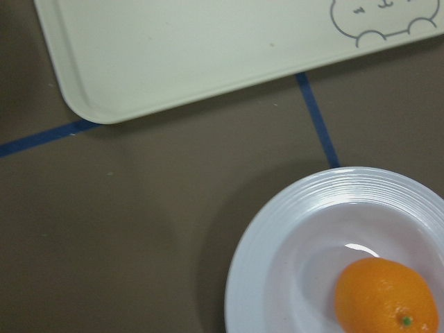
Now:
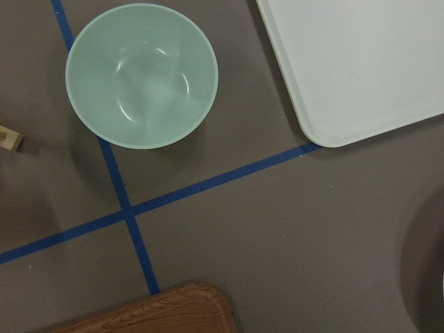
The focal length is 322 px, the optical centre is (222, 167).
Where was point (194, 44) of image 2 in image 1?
out of view
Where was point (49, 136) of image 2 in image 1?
out of view
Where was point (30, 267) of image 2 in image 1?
out of view
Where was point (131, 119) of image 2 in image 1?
out of view
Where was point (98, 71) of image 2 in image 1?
out of view
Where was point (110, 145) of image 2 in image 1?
out of view
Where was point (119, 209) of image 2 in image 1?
out of view
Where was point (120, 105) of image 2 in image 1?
out of view
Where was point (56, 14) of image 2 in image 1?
out of view
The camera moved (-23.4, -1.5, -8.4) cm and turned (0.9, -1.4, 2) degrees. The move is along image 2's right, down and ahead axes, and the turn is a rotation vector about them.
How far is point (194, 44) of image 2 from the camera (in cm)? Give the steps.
In image 1: out of view, so can't triangulate
Depth by eye ≈ 30.1 cm
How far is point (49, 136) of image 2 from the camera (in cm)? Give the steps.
In image 1: out of view, so can't triangulate
Depth by eye ≈ 33.1 cm
